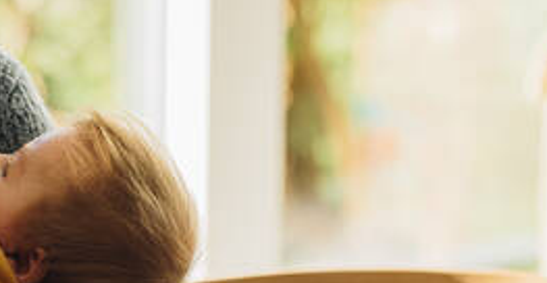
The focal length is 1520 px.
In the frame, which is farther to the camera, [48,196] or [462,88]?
[462,88]

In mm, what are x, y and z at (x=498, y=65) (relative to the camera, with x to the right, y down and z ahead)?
(356, -120, 2402)

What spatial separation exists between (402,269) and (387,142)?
2.73 ft

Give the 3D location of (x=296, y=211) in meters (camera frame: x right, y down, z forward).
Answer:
(0.03, 0.10, 2.28)

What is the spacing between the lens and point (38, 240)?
1.18 metres

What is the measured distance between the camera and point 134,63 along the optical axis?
81.5 inches

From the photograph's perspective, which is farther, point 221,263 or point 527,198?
point 527,198

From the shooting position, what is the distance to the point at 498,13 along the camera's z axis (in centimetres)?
237

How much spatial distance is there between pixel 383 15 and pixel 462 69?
18 centimetres

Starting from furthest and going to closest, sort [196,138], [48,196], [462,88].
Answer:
[462,88], [196,138], [48,196]

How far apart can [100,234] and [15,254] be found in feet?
0.26

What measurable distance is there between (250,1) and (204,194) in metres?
0.26

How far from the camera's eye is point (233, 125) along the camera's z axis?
1990 millimetres

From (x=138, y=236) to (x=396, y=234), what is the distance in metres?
1.25

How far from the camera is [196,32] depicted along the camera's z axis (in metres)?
1.97

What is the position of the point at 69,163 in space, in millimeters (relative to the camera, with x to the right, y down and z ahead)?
(-158, 17, 1180)

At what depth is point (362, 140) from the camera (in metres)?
2.31

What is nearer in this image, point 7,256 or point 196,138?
point 7,256

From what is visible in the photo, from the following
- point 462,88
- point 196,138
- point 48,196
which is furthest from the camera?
point 462,88

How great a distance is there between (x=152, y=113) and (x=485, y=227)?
2.20 feet

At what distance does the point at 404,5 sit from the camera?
229 cm

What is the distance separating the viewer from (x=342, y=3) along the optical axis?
2.23 metres

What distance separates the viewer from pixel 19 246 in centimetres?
119
